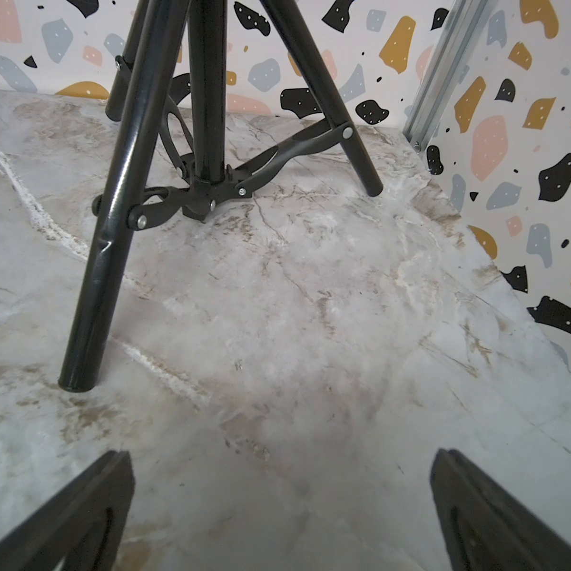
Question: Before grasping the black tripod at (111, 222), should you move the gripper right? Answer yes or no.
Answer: No

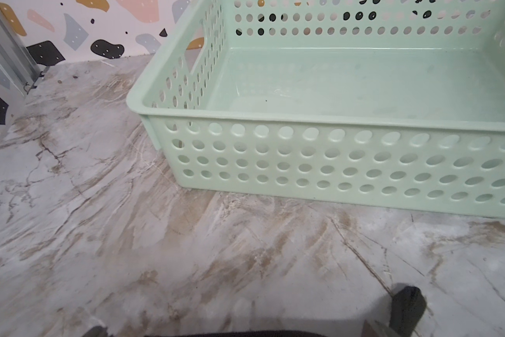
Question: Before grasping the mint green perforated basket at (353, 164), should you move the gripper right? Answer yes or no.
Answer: Yes

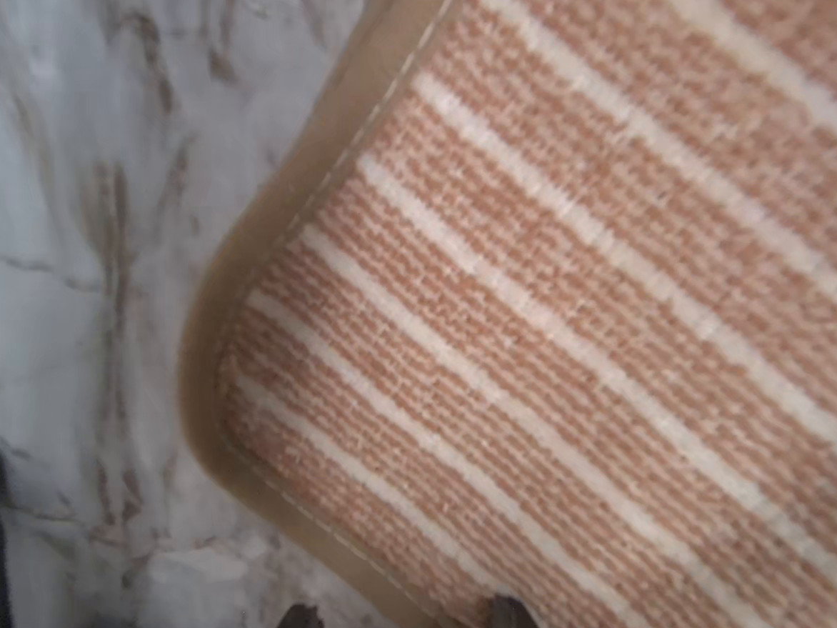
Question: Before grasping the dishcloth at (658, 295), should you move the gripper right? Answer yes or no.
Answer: Yes

